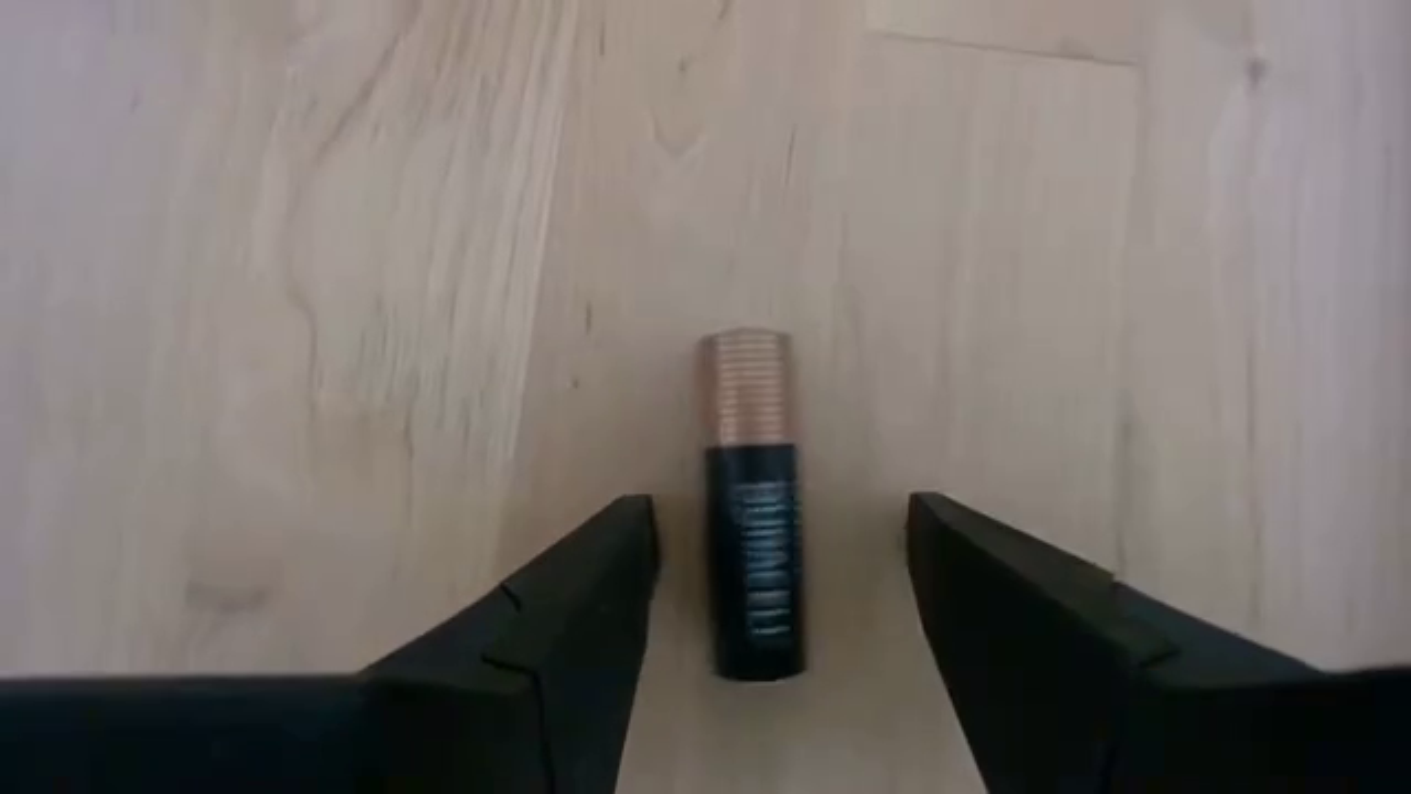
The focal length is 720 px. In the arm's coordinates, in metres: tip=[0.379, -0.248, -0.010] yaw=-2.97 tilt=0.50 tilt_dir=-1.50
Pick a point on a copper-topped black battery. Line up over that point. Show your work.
Copper-topped black battery: pixel (752, 459)
Spot straight below the gripper: (780, 523)
Gap right in the image ~ -0.006 m
Gap up in the image ~ 0.009 m
Image right, in the arm's axes = (cos(yaw), sin(yaw)) = (cos(-2.97), sin(-2.97)) = (-0.985, -0.171)
Image up, in the arm's axes = (-sin(yaw), cos(yaw)) = (0.171, -0.985)
Move = gap right * image right + gap up * image up = -0.006 * (-0.985, -0.171) + 0.009 * (0.171, -0.985) = (0.007, -0.008) m
Target = tip + move = (0.379, -0.248) + (0.007, -0.008) = (0.386, -0.256) m
Length of the move = sqrt(0.007**2 + (-0.008)**2) = 0.011 m
Lined up before moving (within 0.02 m)? 0.011 < 0.02, so yes
